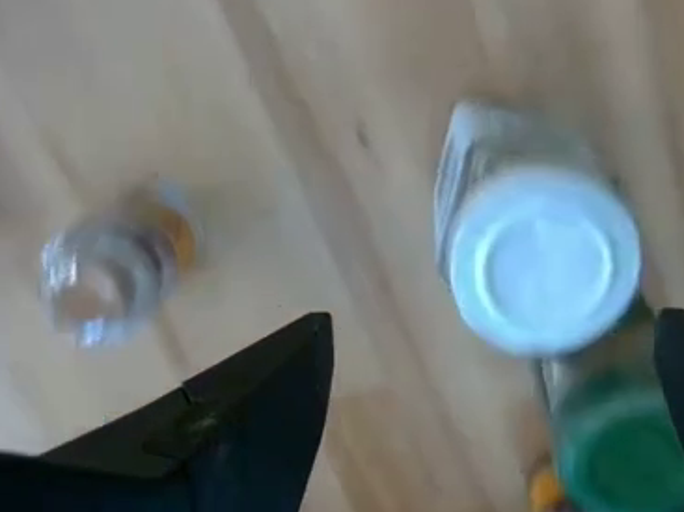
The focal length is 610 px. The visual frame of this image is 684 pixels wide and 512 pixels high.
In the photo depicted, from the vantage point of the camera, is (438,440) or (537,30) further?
(438,440)

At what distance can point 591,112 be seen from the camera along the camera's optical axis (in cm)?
22.7

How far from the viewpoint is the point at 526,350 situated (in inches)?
5.91

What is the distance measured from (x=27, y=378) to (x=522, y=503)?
247 mm

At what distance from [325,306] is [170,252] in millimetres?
69

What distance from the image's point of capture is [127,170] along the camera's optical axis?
0.260 meters

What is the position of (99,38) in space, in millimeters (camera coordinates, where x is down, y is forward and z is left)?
(-83, 240, 90)

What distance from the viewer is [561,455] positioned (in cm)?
16.2

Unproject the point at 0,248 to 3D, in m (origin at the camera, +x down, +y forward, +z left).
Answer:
(-0.004, 0.280, 0.143)

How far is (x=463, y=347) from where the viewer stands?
273 mm

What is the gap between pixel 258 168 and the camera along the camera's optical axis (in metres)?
0.253

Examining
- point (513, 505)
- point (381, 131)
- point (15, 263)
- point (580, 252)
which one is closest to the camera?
point (580, 252)

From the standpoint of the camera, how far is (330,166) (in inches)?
9.78

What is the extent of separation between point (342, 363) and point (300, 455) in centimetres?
19.4

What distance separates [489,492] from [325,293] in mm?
137

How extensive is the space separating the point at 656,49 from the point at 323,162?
139mm

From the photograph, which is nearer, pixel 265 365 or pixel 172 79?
pixel 265 365

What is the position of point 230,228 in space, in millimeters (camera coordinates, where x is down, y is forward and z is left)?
(-12, 264, 46)

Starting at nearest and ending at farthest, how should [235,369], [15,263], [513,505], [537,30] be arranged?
1. [235,369]
2. [537,30]
3. [15,263]
4. [513,505]

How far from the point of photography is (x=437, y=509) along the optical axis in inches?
12.28

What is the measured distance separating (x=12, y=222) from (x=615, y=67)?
10.06 inches

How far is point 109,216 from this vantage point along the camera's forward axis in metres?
0.268
